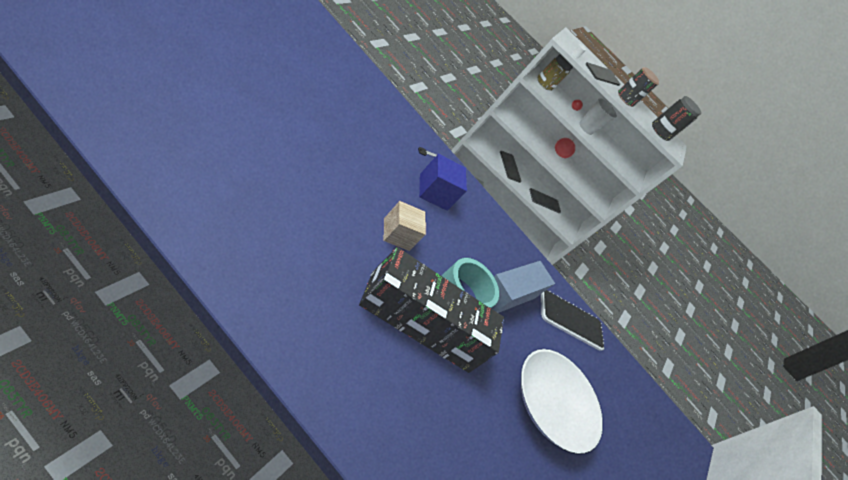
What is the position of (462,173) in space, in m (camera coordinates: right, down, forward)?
(0.071, -0.123, 1.091)

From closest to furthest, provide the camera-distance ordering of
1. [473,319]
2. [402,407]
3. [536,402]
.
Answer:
[402,407], [473,319], [536,402]

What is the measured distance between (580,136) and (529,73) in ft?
0.923

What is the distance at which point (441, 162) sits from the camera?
1.072 meters

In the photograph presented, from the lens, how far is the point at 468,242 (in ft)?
3.577

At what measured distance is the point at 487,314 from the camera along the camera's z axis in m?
0.891

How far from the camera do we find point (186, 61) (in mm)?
939

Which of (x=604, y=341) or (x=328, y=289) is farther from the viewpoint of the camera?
(x=604, y=341)

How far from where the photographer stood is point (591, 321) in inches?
45.57

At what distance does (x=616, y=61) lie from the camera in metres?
3.491

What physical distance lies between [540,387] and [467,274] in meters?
0.221

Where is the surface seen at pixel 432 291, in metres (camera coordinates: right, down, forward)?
(0.012, 0.074, 0.851)

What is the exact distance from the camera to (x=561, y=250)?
225.7 cm

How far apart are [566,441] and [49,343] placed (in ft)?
3.302

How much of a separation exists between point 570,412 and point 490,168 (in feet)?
4.348

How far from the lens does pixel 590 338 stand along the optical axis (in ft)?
3.686

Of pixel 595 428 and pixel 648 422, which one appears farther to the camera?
pixel 648 422
